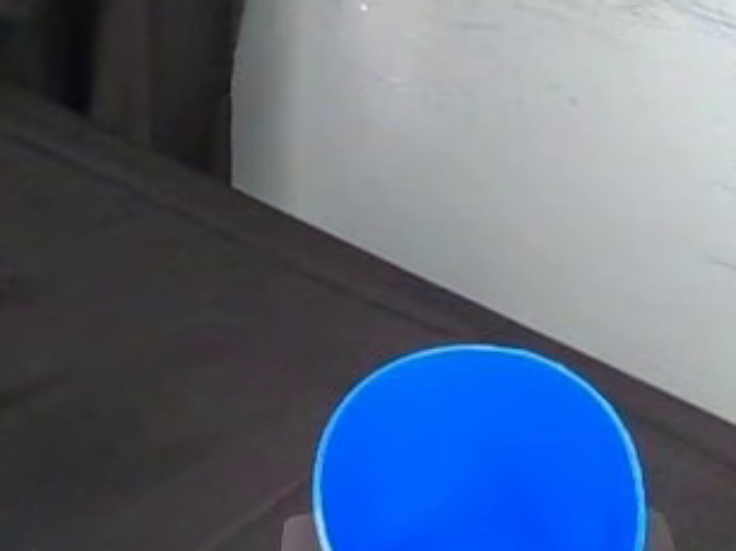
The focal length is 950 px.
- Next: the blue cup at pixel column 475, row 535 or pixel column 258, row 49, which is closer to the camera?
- the blue cup at pixel column 475, row 535
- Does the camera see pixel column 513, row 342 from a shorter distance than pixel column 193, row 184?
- yes
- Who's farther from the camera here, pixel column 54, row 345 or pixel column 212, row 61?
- pixel column 212, row 61
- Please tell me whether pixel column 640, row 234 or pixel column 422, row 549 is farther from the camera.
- pixel column 640, row 234
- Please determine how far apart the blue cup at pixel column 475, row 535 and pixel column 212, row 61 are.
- ~75.3 cm
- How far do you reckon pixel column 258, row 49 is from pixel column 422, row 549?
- ~90.9 cm
